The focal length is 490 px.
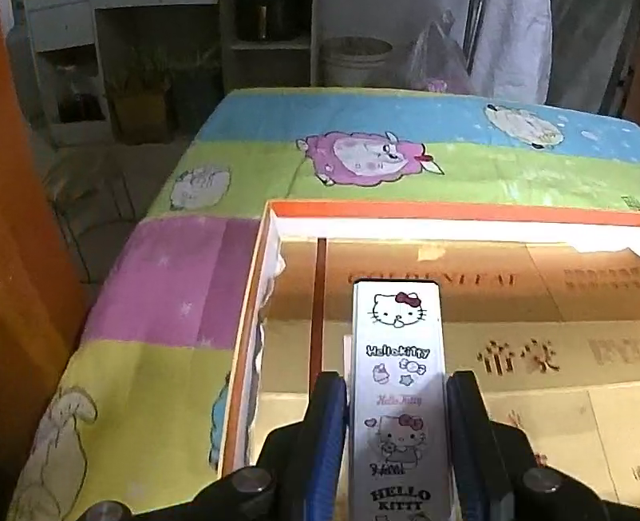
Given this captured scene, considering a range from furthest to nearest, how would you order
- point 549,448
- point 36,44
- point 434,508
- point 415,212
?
1. point 36,44
2. point 415,212
3. point 549,448
4. point 434,508

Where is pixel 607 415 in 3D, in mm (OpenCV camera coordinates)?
(154, 86, 223)

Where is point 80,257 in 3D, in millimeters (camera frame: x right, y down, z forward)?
(-709, -7, 1323)

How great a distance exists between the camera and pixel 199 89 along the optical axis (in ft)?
5.76

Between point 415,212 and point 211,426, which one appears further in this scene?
point 415,212

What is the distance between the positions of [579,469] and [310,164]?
330 mm

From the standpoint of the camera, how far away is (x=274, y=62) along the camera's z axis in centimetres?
169.6

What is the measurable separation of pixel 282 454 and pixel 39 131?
7.806 ft

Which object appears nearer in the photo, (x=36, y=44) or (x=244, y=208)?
(x=244, y=208)

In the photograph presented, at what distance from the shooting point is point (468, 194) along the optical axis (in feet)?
1.28

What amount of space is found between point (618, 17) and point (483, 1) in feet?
1.43

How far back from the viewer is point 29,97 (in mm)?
1880

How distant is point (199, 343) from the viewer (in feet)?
0.91

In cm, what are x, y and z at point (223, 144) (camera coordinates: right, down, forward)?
(-9.8, -11.4, 47.1)

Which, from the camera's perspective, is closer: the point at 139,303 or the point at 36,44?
the point at 139,303

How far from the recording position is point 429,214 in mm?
328

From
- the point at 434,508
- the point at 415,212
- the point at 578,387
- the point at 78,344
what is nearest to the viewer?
the point at 434,508

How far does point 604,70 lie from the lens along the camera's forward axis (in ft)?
3.97

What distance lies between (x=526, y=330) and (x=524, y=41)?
130.5cm

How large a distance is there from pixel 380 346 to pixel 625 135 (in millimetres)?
557

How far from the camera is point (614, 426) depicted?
21.8 centimetres

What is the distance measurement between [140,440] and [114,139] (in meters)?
1.89

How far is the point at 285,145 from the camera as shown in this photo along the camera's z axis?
0.47 m
